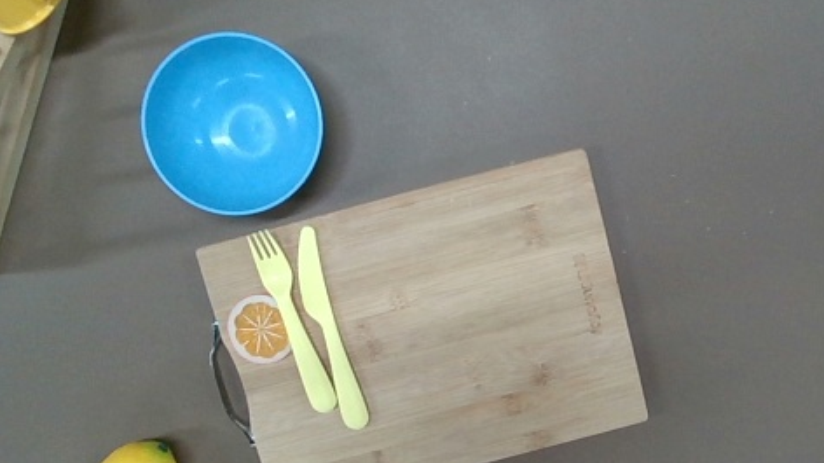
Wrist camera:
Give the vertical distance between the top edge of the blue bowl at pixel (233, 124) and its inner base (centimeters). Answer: Roughly 3.8 cm.
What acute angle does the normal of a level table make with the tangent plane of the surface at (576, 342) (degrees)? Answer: Roughly 90°.
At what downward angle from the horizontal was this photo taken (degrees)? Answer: Roughly 84°.
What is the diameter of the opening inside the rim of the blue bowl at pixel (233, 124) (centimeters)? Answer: Roughly 12.5 cm.
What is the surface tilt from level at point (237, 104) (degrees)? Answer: Roughly 12°.
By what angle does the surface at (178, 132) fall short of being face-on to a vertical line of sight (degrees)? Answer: Roughly 45°.
